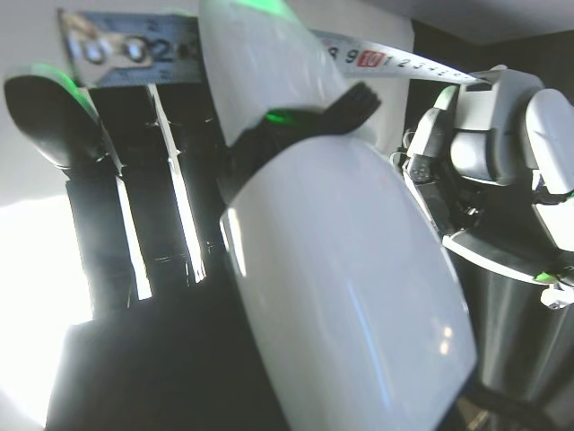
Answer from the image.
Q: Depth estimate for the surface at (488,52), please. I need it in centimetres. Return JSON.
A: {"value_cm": 49.6}
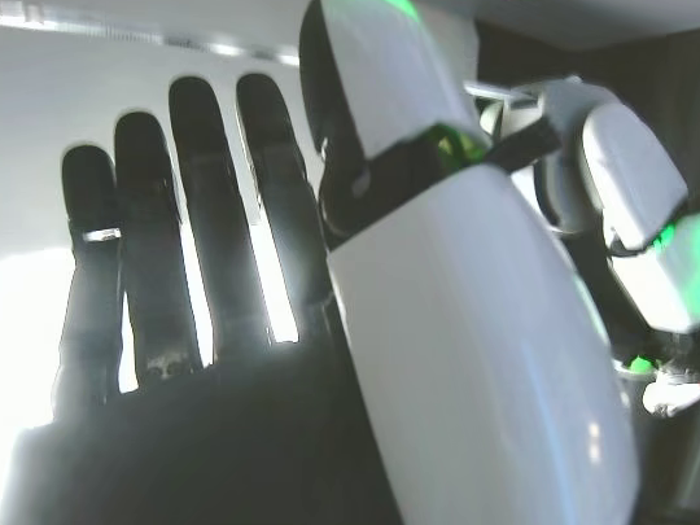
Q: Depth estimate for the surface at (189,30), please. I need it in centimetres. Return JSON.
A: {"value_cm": 30.0}
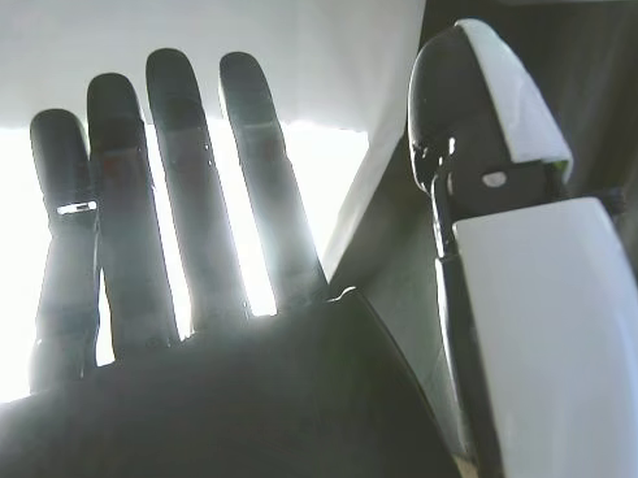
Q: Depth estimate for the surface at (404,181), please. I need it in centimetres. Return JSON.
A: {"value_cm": 72.2}
